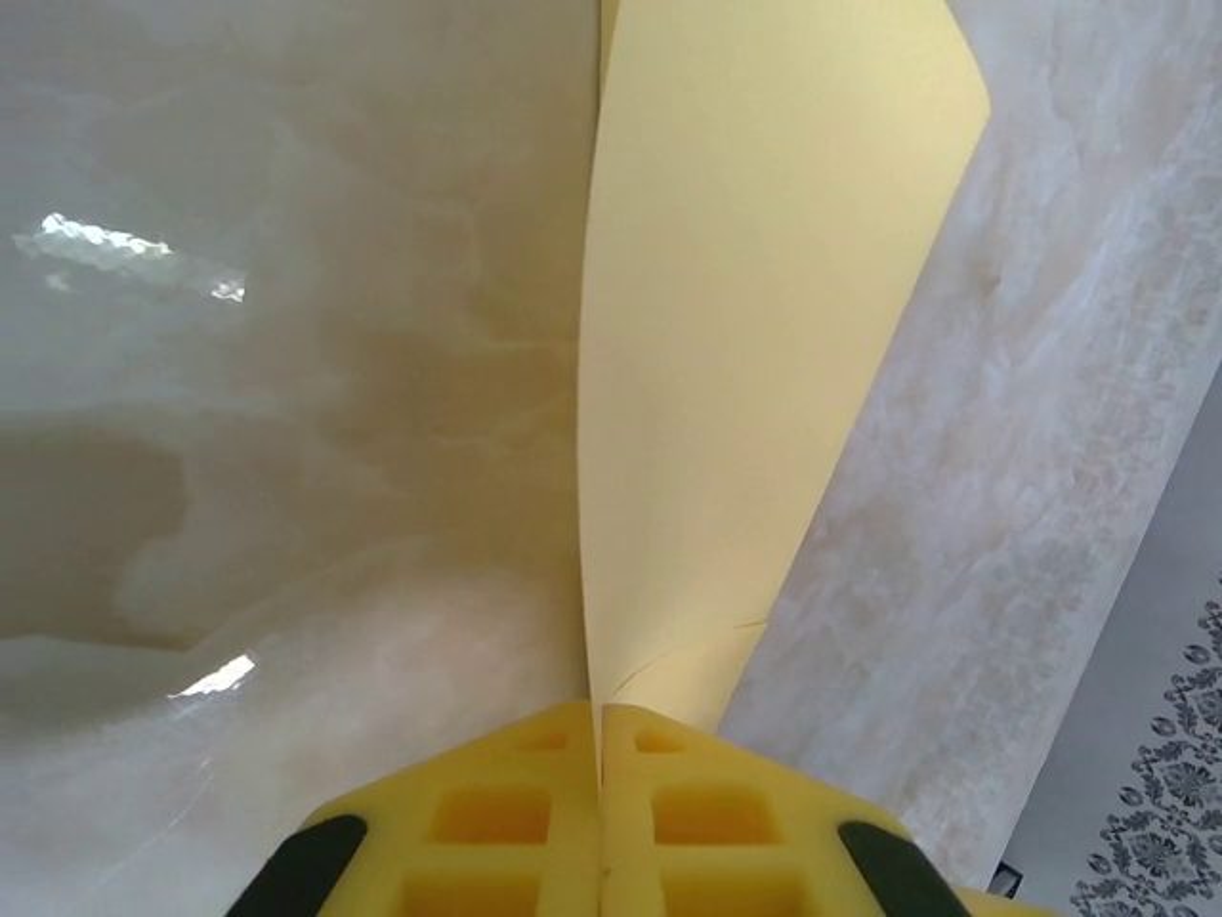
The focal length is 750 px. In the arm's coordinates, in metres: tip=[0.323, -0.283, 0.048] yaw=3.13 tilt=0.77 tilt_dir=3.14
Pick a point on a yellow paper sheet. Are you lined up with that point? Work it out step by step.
Yellow paper sheet: pixel (787, 142)
Going straight down, the gripper lands at: (455, 620)
Error right in the image ≈ 0.073 m
Error up in the image ≈ 0.066 m
Image right, in the arm's axes = (cos(yaw), sin(yaw)) = (cos(3.13), sin(3.13)) = (-1.000, 0.012)
Image up, in the arm's axes = (-sin(yaw), cos(yaw)) = (-0.012, -1.000)
Move = error right × image right + error up × image up = 0.073 × (-1.000, 0.012) + 0.066 × (-0.012, -1.000) = (-0.074, -0.065) m
Goal = tip + move = (0.323, -0.283) + (-0.074, -0.065) = (0.249, -0.348) m
Distance to move = √((-0.074)² + (-0.065)²) = 0.098 m
Lined up (within 0.02 m)? 0.098 ≥ 0.02, so no
